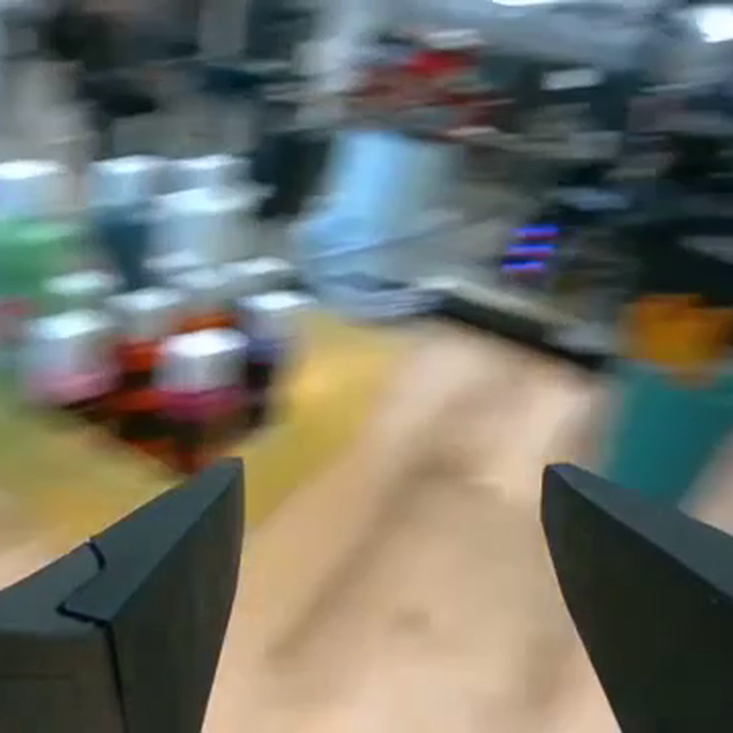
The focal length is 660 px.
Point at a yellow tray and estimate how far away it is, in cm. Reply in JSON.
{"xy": [33, 457], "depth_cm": 32.2}
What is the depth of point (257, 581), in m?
0.292
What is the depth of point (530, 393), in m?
0.498
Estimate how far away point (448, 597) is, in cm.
30.2
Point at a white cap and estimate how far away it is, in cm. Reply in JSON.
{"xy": [200, 363], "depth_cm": 34.1}
